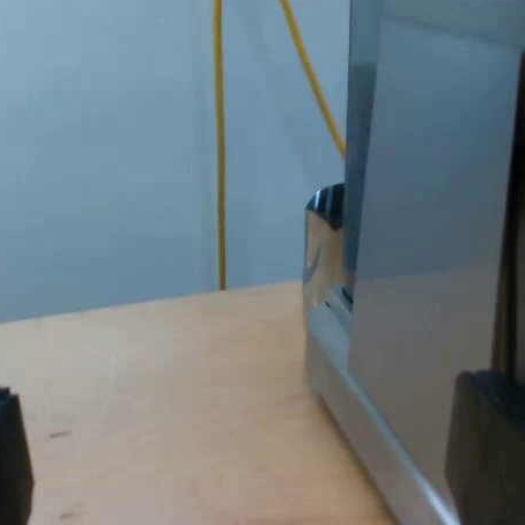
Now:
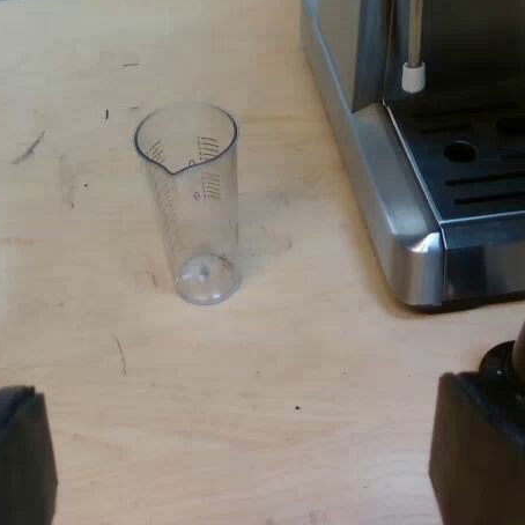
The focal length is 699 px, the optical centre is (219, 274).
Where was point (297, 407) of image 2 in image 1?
out of view
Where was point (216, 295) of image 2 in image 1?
out of view
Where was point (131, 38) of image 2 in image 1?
[62, 389]
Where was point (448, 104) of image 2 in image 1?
out of view
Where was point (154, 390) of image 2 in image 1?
out of view
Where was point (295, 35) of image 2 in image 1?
[295, 376]
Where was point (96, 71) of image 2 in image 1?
hidden
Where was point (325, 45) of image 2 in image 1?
[375, 406]
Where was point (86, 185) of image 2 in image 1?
out of view
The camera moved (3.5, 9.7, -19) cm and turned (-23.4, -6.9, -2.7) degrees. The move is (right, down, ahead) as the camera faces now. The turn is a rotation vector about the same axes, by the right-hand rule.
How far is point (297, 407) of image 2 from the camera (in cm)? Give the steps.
Match in image 1: out of view, so can't triangulate
Estimated depth ≈ 37.1 cm
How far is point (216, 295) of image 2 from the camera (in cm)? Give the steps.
Match in image 1: out of view, so can't triangulate
Estimated depth ≈ 41.7 cm
